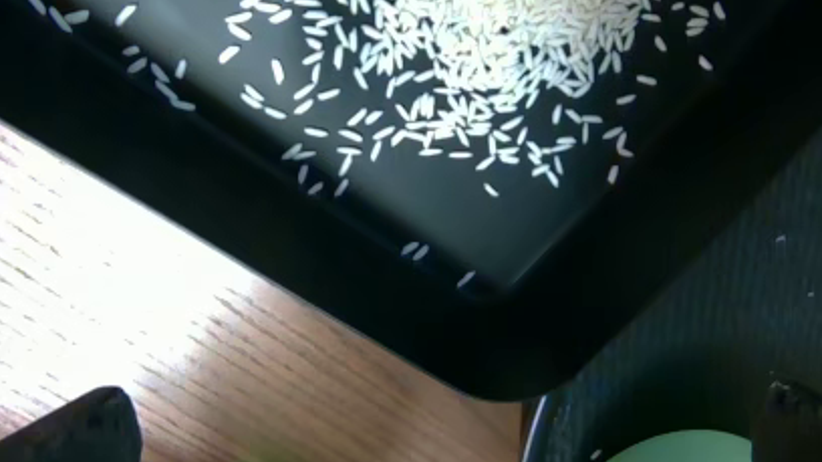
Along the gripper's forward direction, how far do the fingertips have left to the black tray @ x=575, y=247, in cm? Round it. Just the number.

11

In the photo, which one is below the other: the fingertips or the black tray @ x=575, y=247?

the fingertips

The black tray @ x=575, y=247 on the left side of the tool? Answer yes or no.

no

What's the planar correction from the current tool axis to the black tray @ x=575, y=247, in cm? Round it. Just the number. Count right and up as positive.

4, -4

